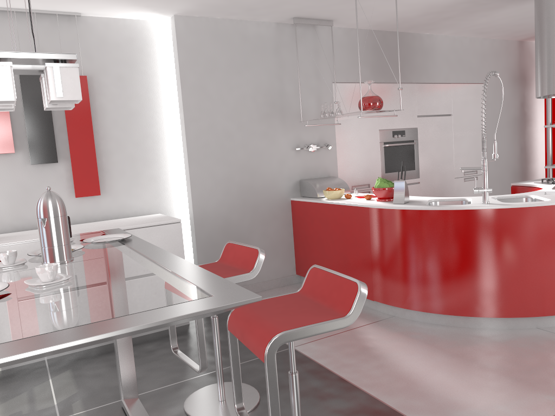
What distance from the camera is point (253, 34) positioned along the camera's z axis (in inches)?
179

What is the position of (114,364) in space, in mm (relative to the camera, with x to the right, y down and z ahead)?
(-1111, 1066, 3277)

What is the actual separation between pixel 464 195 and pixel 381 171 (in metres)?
1.43

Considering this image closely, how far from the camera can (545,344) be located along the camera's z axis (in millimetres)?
3074

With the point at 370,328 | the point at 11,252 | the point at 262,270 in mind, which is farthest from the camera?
the point at 262,270

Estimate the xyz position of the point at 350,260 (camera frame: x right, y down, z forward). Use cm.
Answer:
(62, 45, 412)

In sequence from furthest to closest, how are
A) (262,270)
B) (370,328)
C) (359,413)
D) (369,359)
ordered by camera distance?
(262,270) → (370,328) → (369,359) → (359,413)

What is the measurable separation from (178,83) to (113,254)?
9.05ft

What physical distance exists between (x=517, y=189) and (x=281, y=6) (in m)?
2.80

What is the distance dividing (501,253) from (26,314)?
3.00 m

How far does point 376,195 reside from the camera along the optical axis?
3.98 metres

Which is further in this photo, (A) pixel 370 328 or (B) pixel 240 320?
(A) pixel 370 328

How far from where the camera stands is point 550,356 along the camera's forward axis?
2.91 meters

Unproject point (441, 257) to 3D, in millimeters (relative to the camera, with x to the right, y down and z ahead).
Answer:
(1174, 354, 3430)

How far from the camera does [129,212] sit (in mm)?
4292

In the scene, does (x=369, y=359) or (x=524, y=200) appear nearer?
(x=369, y=359)

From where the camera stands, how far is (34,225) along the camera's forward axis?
3923mm

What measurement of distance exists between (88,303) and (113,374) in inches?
84.6

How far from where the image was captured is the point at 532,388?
8.41 ft

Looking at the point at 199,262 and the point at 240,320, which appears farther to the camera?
the point at 199,262

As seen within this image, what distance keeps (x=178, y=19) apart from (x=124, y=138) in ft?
3.74

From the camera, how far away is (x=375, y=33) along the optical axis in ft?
17.3

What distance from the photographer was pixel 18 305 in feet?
4.12
